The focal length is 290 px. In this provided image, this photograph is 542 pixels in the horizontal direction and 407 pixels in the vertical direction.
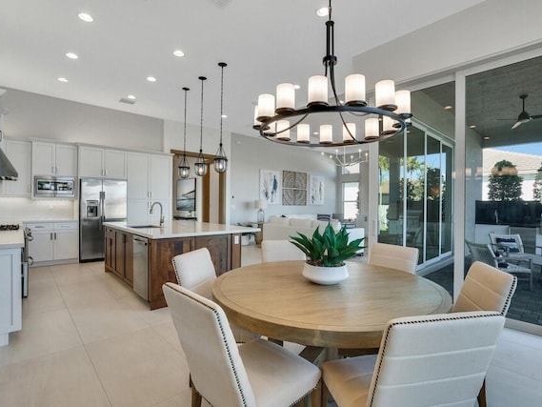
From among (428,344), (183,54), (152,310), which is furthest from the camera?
(183,54)

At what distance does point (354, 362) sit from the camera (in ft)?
4.65

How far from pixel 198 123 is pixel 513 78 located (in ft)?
20.9

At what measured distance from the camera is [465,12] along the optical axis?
281 cm

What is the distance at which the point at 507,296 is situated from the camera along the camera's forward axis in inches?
54.5

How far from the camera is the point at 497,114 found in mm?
2856

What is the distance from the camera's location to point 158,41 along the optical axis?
3696 mm

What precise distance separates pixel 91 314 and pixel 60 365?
1073 millimetres

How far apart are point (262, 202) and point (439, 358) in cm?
765

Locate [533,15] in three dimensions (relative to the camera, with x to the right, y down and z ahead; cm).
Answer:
(227, -162, 242)

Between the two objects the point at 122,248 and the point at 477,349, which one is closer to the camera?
the point at 477,349

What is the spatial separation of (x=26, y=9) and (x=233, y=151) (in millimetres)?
5513

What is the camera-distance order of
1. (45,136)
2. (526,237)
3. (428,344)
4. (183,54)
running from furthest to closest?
(45,136) > (183,54) > (526,237) > (428,344)

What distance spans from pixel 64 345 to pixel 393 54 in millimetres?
4513

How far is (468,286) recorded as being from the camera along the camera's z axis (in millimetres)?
1683

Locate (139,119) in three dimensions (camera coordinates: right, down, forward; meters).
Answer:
(-3.01, -1.93, 6.81)

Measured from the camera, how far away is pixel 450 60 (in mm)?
2930

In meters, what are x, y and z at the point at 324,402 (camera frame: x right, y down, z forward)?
(0.27, 1.00, 1.45)

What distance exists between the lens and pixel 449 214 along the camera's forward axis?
3.22m

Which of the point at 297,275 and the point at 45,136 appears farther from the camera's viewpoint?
the point at 45,136

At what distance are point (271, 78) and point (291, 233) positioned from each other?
10.1ft

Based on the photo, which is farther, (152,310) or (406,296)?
(152,310)

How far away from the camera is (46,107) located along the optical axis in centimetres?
577
